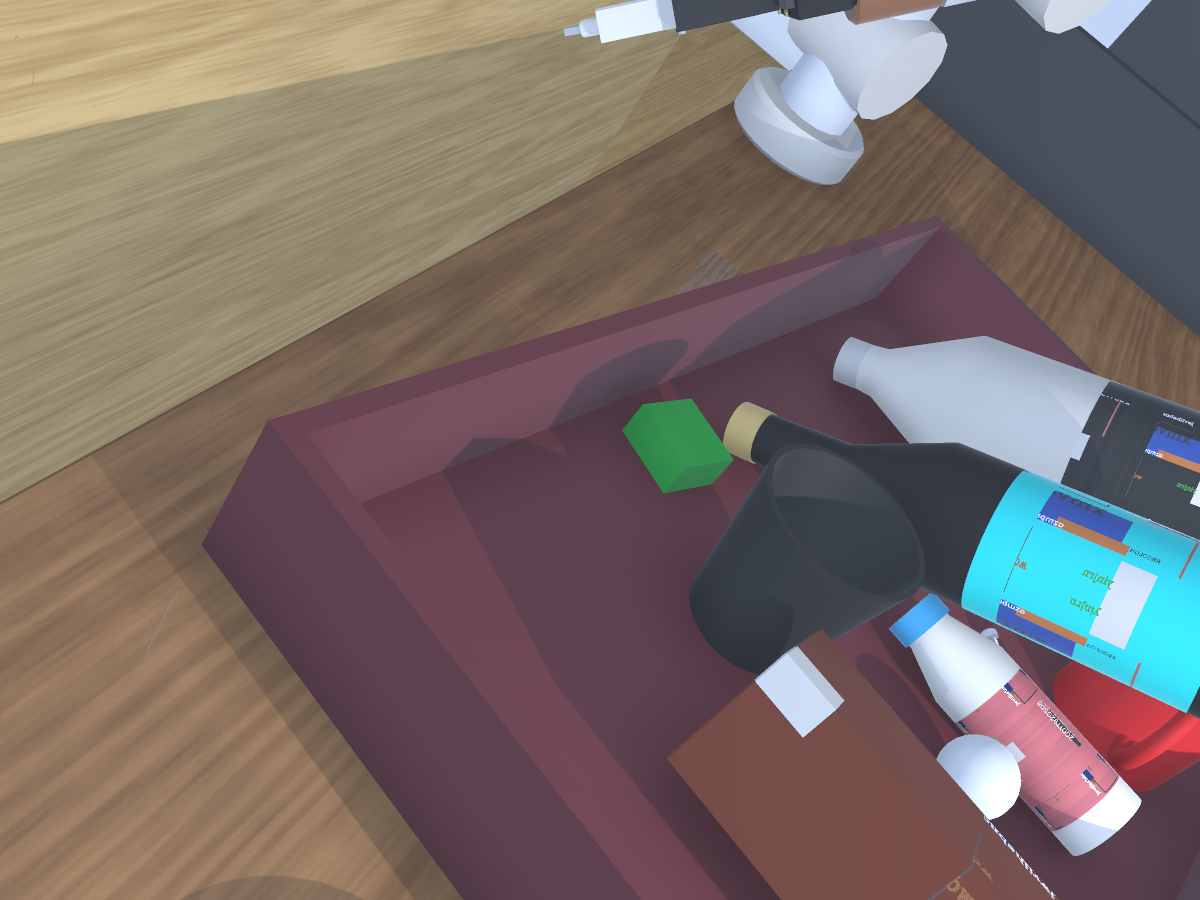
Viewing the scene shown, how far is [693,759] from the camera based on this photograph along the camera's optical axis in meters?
0.494

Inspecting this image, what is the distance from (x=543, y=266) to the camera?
733 millimetres

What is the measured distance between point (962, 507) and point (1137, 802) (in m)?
0.168

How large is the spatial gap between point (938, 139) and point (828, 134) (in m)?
0.292

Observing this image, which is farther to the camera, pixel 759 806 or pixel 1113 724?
pixel 1113 724

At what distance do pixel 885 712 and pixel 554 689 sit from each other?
5.41 inches

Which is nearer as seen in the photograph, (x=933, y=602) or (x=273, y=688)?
(x=273, y=688)

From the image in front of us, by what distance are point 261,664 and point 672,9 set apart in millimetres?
477

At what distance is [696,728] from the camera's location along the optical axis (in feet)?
1.815

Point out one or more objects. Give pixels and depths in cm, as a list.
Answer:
- cup (782, 582): 54.7 cm
- block (677, 445): 64.5 cm

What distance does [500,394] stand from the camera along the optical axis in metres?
0.548

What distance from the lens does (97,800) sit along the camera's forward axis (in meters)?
0.401

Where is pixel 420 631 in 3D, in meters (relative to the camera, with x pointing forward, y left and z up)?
(0.420, 0.060, -0.061)

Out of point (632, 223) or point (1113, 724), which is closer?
point (1113, 724)

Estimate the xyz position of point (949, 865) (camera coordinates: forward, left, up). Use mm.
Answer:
(459, -127, -151)

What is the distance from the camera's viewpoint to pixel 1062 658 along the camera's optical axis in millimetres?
744

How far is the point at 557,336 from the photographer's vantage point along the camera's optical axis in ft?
1.843

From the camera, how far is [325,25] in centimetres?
73.3
